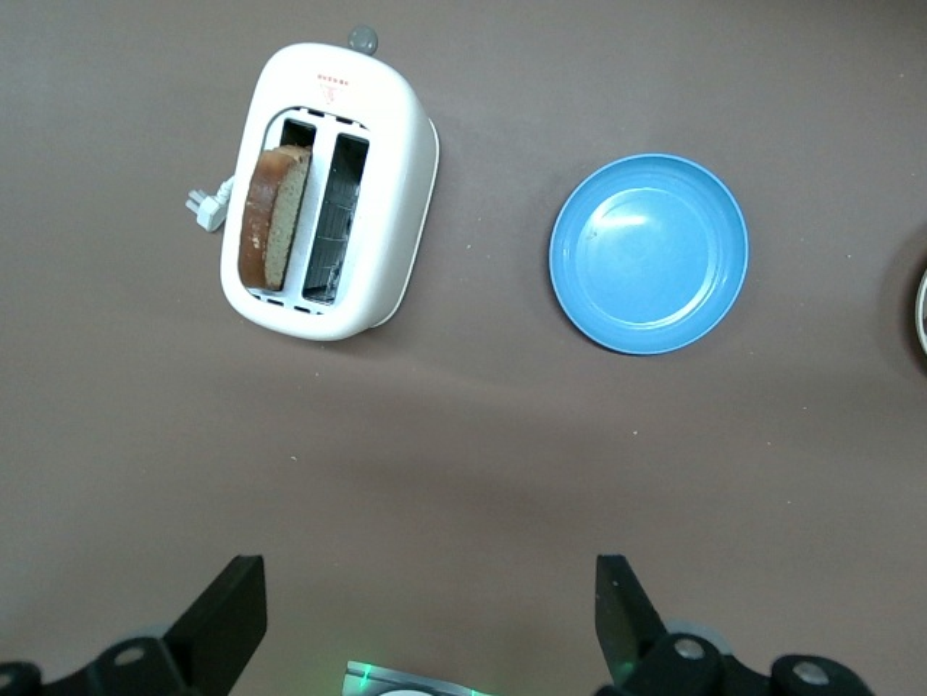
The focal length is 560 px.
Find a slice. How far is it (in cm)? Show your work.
Position in the image: (278, 181)
Edge pixels: (254, 286), (286, 145)
Size in the image = sqrt((286 - 254)^2 + (286 - 145)^2) = 145 px
Real size: about 10.4 cm
Depth = focal length * real size / size in the image = 560 * 10.4 / 145 = 40.2 cm
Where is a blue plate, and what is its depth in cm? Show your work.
Position in the image: (648, 242)
Edge pixels: (577, 325), (720, 182)
Size in the image = sqrt((720 - 577)^2 + (325 - 182)^2) = 202 px
Real size: about 19.6 cm
Depth = focal length * real size / size in the image = 560 * 19.6 / 202 = 54.3 cm
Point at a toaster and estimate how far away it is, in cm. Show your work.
Position in the image: (329, 100)
Edge pixels: (297, 337), (363, 53)
Size in the image = sqrt((363 - 297)^2 + (337 - 53)^2) = 292 px
Real size: about 21.8 cm
Depth = focal length * real size / size in the image = 560 * 21.8 / 292 = 41.8 cm
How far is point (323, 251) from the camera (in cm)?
48.7
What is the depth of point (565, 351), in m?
0.600
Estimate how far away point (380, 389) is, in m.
0.613
